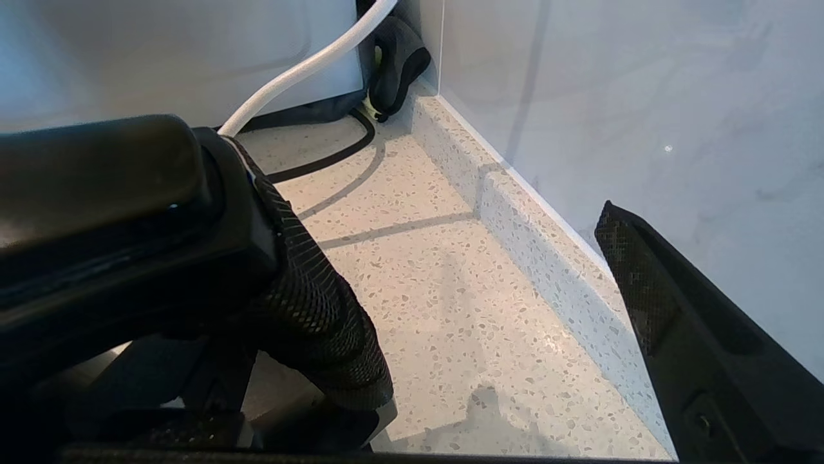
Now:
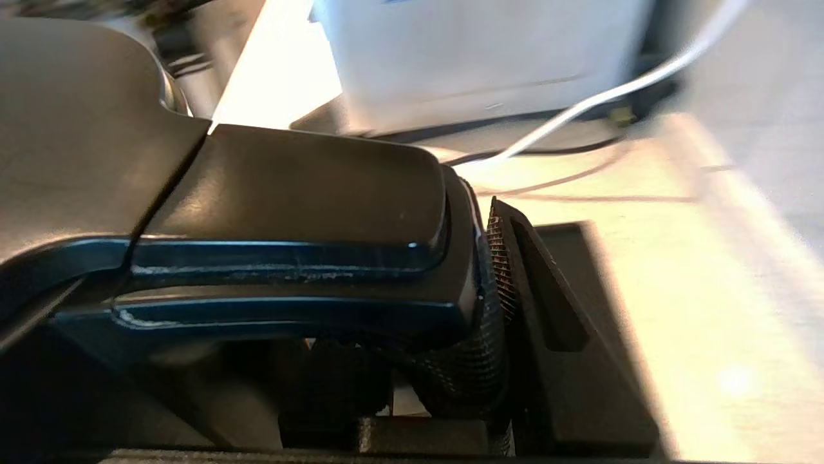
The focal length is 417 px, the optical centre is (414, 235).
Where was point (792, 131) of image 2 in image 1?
[565, 105]
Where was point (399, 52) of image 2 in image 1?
out of view
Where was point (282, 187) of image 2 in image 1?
moved
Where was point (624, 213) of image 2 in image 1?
[383, 256]
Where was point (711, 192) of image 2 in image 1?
[489, 202]
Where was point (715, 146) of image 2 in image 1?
[481, 138]
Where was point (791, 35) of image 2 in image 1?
out of view
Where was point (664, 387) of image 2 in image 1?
out of view
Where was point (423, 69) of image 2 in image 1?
out of view
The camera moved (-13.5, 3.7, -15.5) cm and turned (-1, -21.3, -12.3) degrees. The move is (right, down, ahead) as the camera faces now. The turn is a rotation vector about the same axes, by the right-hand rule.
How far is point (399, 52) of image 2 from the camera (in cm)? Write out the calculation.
Match in image 1: out of view, so can't triangulate
Depth ≈ 44.6 cm
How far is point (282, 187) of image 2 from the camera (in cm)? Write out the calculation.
Match in image 1: it moved, so can't triangulate
Depth ≈ 6.7 cm
